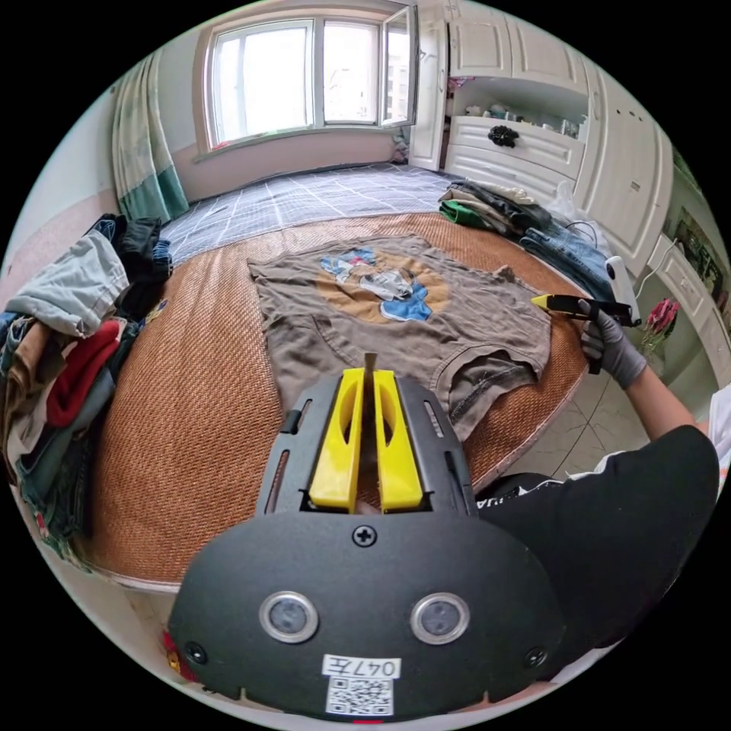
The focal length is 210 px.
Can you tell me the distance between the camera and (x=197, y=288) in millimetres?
1067

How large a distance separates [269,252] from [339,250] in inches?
20.74

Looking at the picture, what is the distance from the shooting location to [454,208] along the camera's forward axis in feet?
5.672

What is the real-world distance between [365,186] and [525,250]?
2833 millimetres

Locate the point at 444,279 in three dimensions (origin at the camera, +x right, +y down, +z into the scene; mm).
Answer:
(437, -536, 1122)

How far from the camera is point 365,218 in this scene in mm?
1778

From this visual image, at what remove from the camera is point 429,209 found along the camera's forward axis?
209.8 cm

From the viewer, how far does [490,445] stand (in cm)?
62.9

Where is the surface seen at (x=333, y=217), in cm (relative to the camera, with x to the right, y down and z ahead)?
(-34.8, -153.8, 179.1)

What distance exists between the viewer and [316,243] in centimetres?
139.6

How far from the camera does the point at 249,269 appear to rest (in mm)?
1178

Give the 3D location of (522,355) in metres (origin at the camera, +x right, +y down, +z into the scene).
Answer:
(0.684, -0.076, 0.806)

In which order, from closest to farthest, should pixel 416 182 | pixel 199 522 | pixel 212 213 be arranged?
pixel 199 522
pixel 212 213
pixel 416 182

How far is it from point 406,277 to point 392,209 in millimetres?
1635

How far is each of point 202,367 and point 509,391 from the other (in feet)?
4.036

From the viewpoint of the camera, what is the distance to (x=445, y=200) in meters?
1.857

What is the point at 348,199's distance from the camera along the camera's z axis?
2288mm

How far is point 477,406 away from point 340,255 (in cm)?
118.6

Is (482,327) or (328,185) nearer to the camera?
(482,327)

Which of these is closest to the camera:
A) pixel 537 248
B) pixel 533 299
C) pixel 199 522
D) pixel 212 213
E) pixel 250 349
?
pixel 199 522

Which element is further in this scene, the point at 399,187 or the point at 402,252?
the point at 399,187

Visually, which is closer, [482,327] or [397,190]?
[482,327]

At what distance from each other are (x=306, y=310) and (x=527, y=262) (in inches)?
74.59
